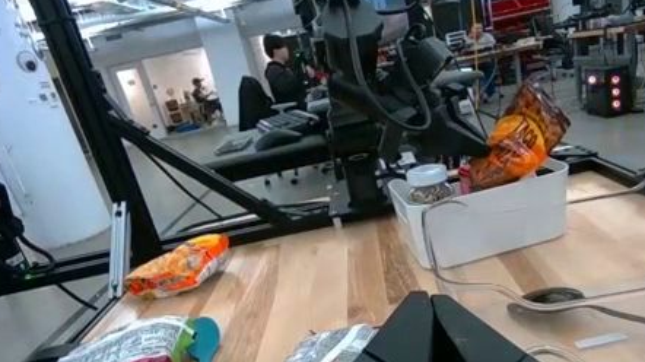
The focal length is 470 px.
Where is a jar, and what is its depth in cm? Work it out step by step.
Position in the image: (426, 177)
Edge pixels: (428, 165), (431, 204)
Size in pixels = sqrt((431 - 428)**2 + (204 - 165)**2) = 39 px
Actual size ~ 4.6 cm
Depth = focal length * actual size / size in pixels = 470 * 4.6 / 39 = 55.4 cm
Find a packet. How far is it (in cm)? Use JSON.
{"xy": [174, 273], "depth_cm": 61.1}
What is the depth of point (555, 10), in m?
4.501
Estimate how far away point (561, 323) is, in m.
0.406
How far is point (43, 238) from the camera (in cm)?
356.4
